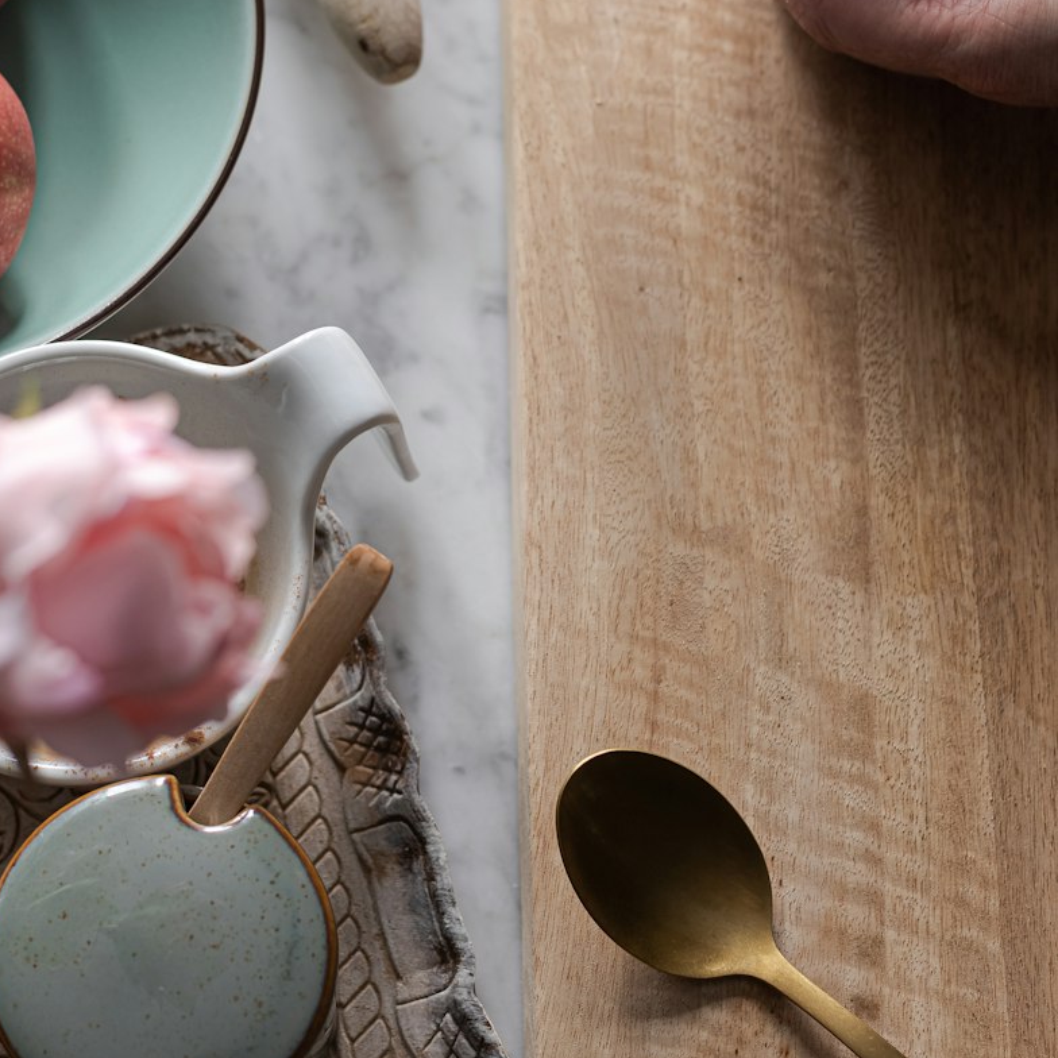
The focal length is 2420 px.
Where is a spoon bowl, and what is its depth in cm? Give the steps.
Location: (665, 865)
Endpoints: (579, 765), (753, 970)
Size in the image = sqrt((753 - 579)^2 + (970 - 765)^2) = 269 px
True size ≈ 6.6 cm
Depth = focal length * true size / size in the image = 2420 * 6.6 / 269 = 59.4 cm
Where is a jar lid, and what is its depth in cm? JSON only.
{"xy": [157, 958], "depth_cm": 56.1}
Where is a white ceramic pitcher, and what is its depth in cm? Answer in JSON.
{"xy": [211, 416], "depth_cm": 59.7}
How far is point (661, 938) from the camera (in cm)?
59.1
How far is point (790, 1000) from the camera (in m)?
0.591
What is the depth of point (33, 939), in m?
0.563
